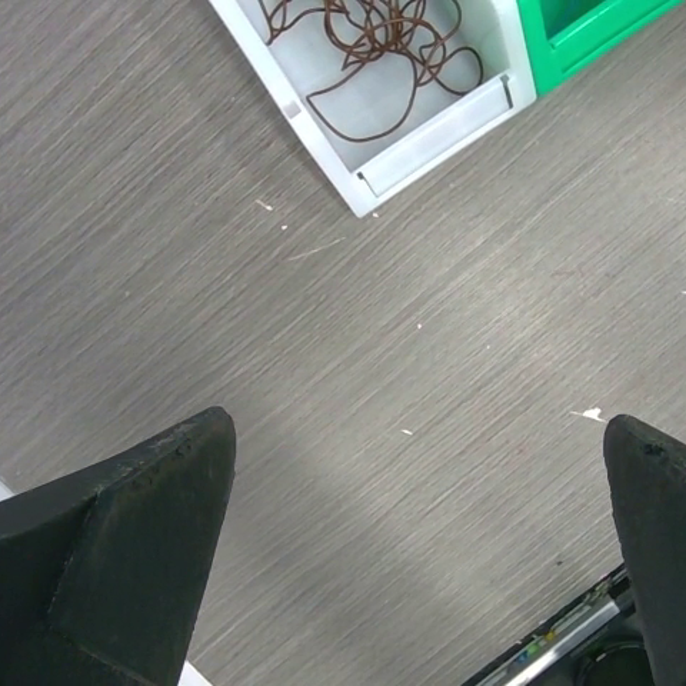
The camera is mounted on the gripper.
Along the gripper's pointing direction, the green plastic bin seen at (576, 29) lies ahead of the fingertips by 25.0cm.
Along the gripper's pointing direction, the white bin seen at (375, 167) lies ahead of the fingertips by 20.3cm.
Measured left/right from the fingertips, the green plastic bin seen at (576, 29) sits 8.1cm right.
